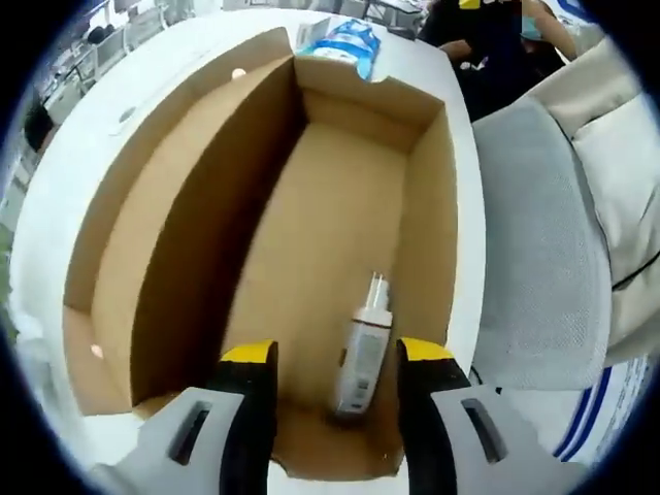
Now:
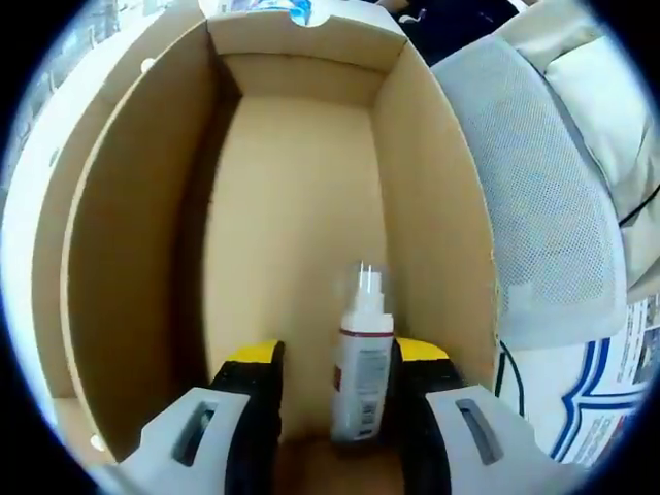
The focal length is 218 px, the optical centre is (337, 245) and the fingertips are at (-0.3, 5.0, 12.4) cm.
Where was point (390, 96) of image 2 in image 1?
[422, 149]
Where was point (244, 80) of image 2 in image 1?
[314, 111]
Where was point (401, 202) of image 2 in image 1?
[411, 234]
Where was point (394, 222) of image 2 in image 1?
[403, 248]
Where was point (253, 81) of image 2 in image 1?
[320, 113]
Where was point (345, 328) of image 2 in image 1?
[356, 317]
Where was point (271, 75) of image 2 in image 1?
[335, 112]
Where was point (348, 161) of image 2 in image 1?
[381, 195]
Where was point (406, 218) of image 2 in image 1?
[412, 246]
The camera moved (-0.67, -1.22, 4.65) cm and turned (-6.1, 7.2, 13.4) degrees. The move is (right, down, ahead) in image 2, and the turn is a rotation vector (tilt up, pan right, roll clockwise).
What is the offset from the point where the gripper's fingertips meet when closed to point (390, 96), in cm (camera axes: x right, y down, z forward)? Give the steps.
Same point in image 1: (422, 149)
Lens distortion: significant, but it mostly cancels in the depth
With the camera's turn undone = (422, 149) rotated by (6.1, -7.2, -13.4) degrees = (369, 109)
Parallax in x = 369 - 390 = -21 px
Pixels from centre = 369 - 337 = 32 px
Depth = (focal length * move right - pixels from centre * move ahead) / parallax = (218 * (-0.67) - 32 * 4.65) / (-21) = (-146.06 - 148.8) / (-21) = -294.86 / (-21) = 14.0 cm
Right of the camera: about 4.2 cm
Down from the camera: about -11.9 cm
Offset = (right, down, depth) - fingertips = (4.2, -11.9, 14.0) - (-0.3, 5.0, 12.4) = (4.5, -16.9, 1.6) cm
Between the fingers? no
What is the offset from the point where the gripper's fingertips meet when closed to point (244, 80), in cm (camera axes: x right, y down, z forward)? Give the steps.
Same point in image 1: (314, 111)
Lens distortion: too large to triangulate
Depth by eye: about 13.4 cm
Right of the camera: about -7.9 cm
Down from the camera: about -14.1 cm
Offset = (right, down, depth) - fingertips = (-7.9, -14.1, 13.4) - (-0.3, 5.0, 12.4) = (-7.6, -19.1, 1.0) cm
Between the fingers? no
